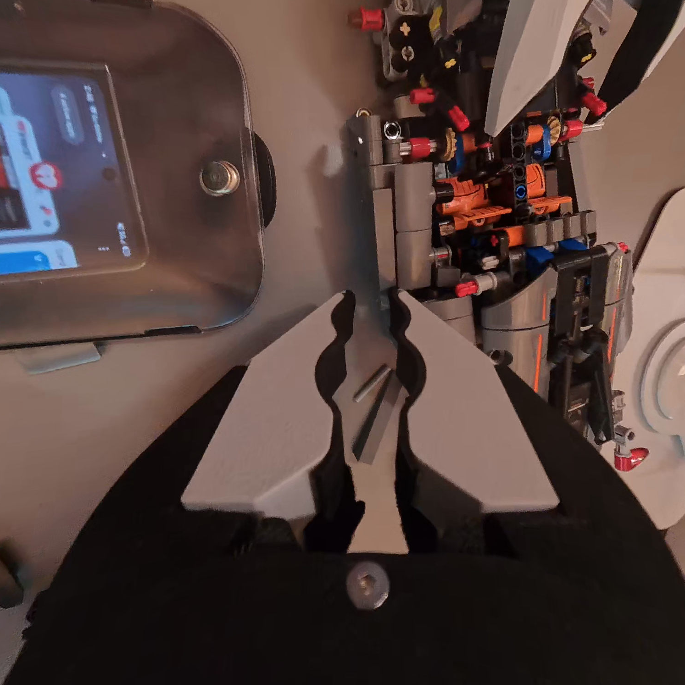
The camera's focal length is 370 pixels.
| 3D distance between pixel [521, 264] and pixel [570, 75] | 79mm |
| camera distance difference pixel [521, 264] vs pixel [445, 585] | 90mm |
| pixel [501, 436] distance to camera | 73mm |
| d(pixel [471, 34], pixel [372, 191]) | 66mm |
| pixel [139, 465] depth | 73mm |
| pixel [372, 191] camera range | 135mm |
